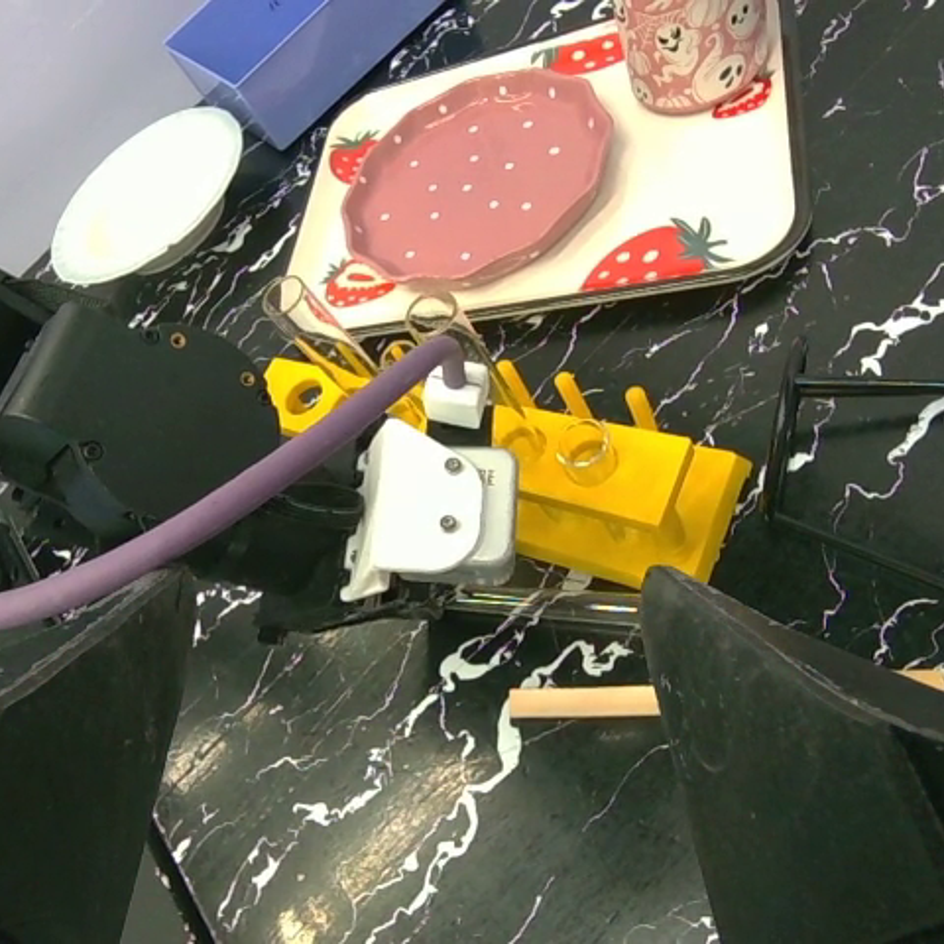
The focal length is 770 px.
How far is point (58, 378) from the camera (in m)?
0.190
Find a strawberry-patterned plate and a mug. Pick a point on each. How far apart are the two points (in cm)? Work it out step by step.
Strawberry-patterned plate: pixel (699, 205), depth ≈ 45.8 cm
Mug: pixel (695, 50), depth ≈ 45.4 cm
Offset across the image ≈ 9.1 cm
Depth offset = 45.8 - 45.4 = 0.4 cm
Distance = √(offset across the image² + depth offset²) = √(9.1² + 0.4²) = 9.1 cm
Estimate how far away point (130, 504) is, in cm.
19.5
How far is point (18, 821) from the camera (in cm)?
8.4
